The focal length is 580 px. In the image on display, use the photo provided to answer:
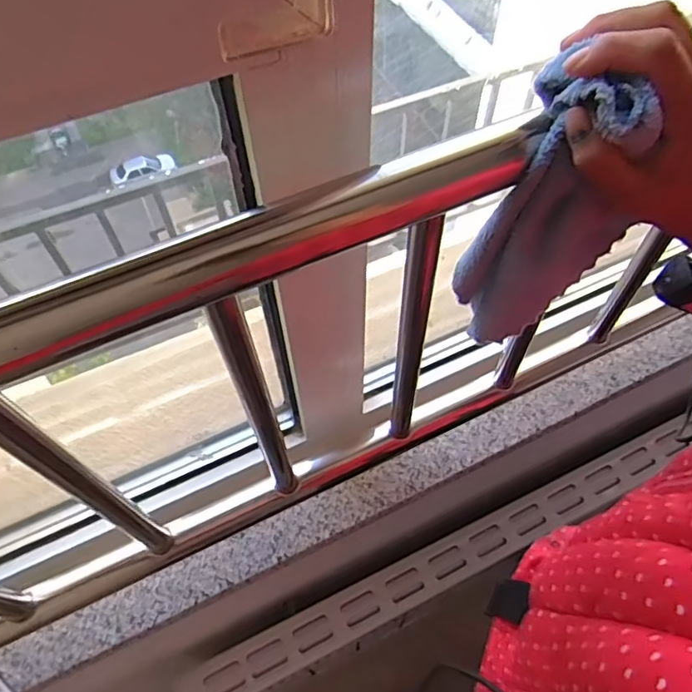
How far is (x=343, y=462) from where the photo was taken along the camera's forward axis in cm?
61.5

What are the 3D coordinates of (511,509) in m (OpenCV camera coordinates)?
(0.248, 0.245, 0.878)

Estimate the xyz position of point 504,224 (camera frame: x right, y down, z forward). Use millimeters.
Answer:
(94, -72, 342)

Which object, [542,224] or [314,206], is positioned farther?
[542,224]

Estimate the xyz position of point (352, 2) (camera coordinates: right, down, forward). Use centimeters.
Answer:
(0.3, -17.7, 29.3)

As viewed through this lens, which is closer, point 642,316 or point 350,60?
point 350,60

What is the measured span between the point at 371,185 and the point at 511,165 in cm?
8.5

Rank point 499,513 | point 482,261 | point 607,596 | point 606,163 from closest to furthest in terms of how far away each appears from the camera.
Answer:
point 607,596 → point 606,163 → point 482,261 → point 499,513

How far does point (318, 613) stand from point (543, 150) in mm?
696

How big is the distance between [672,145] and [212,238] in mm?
237

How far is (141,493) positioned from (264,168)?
1.315 ft

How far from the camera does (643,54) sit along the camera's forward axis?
0.262 metres

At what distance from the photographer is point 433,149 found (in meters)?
0.311

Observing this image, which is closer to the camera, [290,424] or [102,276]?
[102,276]

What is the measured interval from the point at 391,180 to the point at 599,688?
0.784 ft

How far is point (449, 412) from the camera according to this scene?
25.34 inches

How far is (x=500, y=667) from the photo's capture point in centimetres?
46.0

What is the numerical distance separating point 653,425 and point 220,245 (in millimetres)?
921

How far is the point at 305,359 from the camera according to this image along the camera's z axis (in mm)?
677

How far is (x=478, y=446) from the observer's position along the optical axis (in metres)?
0.716

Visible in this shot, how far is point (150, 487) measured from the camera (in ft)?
2.120

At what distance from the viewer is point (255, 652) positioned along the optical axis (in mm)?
780

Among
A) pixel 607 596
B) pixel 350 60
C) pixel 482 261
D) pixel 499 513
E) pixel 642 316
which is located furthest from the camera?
pixel 499 513
